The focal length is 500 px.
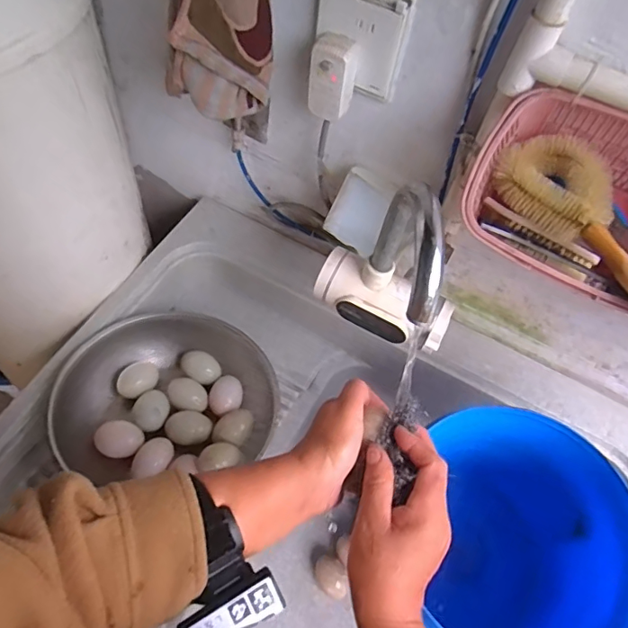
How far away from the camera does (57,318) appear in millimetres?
684

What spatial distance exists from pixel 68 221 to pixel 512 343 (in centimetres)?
60.5

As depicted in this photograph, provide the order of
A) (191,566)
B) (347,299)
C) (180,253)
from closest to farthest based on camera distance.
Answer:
(191,566) → (347,299) → (180,253)

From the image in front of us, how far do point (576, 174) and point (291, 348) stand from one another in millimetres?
495

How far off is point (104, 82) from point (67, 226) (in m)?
0.167

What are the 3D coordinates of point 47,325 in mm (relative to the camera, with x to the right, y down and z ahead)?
(-363, 15, 685)

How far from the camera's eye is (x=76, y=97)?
19.76 inches

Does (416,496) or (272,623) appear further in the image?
(272,623)

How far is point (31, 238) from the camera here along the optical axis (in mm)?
563

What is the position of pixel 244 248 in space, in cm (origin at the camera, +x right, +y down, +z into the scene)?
(-11.1, -10.4, 80.1)

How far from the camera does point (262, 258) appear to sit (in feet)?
2.656

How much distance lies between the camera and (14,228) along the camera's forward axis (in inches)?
21.16

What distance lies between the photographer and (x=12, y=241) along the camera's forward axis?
1.802ft

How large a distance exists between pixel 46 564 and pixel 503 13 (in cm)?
51.7

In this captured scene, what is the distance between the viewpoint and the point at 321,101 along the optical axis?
535 millimetres

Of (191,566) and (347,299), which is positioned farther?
(347,299)

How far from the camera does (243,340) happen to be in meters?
0.718

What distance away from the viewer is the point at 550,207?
435mm

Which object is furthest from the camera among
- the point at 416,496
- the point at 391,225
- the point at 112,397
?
the point at 112,397

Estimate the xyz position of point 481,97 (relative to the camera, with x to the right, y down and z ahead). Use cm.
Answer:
(16.1, -20.7, 48.2)

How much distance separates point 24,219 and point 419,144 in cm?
44.0

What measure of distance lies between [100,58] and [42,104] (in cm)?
10.5

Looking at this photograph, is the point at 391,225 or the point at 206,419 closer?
the point at 391,225
